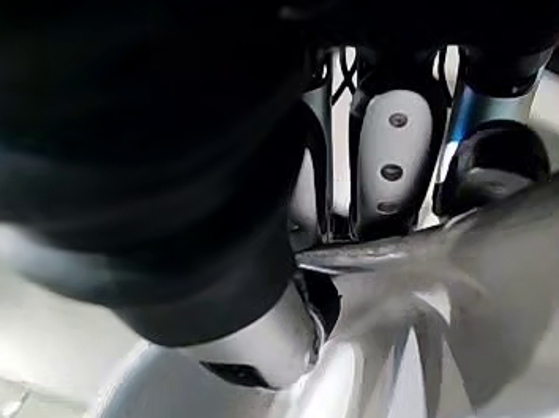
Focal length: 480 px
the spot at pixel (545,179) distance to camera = 3.9 inches
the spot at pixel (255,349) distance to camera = 3.4 inches
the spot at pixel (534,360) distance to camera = 3.7 inches
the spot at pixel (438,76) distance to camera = 3.9 inches
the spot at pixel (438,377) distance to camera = 4.6 inches
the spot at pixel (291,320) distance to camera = 3.5 inches
